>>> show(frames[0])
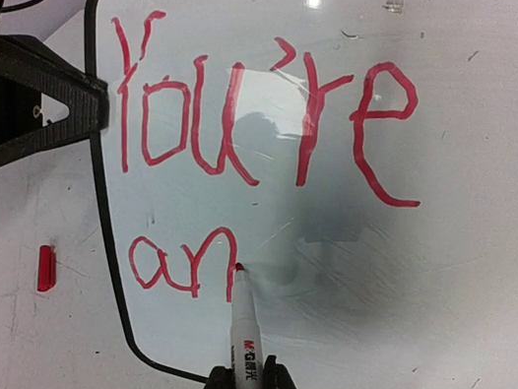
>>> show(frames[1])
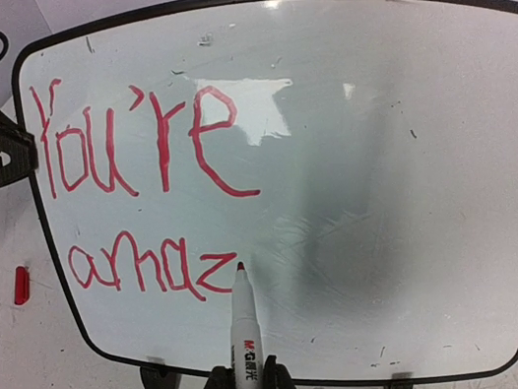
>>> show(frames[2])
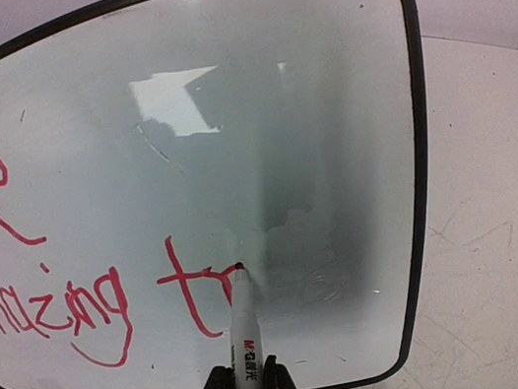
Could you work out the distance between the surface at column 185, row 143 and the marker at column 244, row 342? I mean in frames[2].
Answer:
approximately 7.1 centimetres
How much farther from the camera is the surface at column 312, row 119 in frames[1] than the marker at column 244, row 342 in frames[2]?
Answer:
3.9 centimetres
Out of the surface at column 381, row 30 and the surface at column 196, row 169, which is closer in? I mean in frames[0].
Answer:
the surface at column 381, row 30
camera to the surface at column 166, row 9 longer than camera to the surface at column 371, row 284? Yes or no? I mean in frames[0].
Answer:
no
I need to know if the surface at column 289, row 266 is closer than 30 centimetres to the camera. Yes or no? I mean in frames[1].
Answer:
yes
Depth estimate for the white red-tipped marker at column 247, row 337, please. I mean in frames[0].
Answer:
approximately 10.0 centimetres
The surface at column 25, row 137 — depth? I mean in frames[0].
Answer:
approximately 12.0 centimetres
